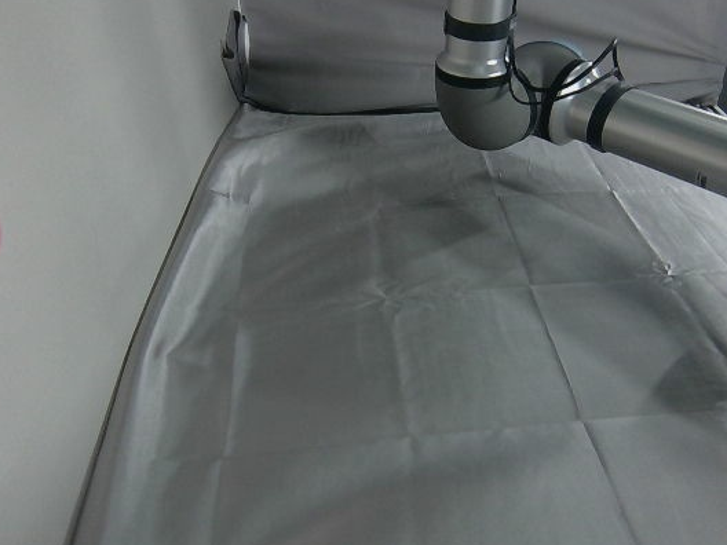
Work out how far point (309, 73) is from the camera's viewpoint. 123 cm
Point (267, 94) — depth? 123 cm
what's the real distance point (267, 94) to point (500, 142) 57 cm
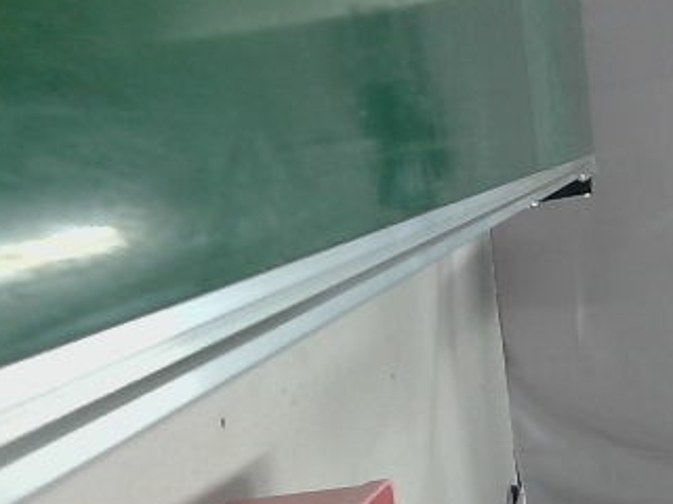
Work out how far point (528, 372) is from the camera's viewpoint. 156 cm
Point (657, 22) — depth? 140 cm
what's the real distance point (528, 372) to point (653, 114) 46 cm
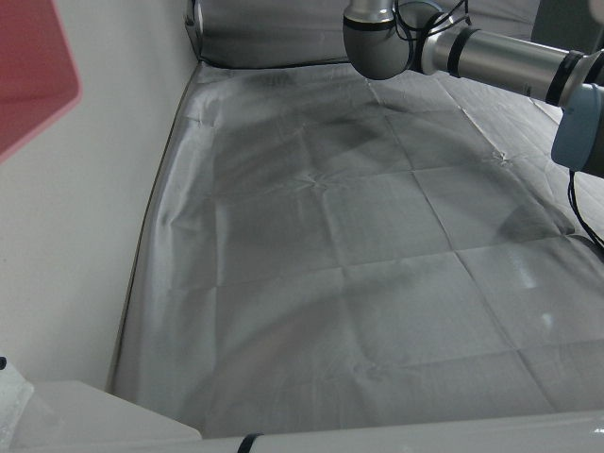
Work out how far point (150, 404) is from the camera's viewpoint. 50 cm
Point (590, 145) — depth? 59 cm
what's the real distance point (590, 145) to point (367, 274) 35 cm
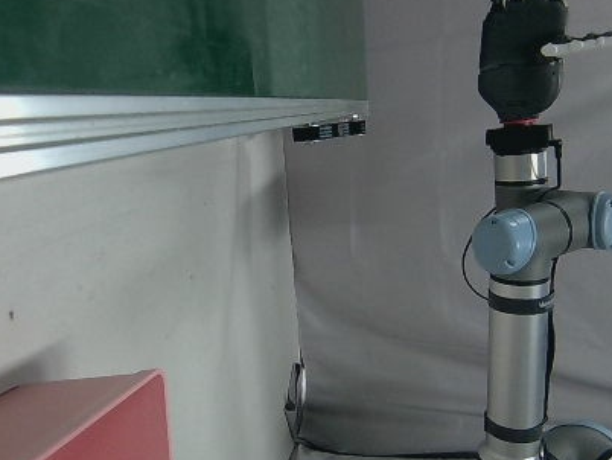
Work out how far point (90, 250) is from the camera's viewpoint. 60 cm
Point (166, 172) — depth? 78 cm
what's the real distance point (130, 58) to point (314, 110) 38 cm
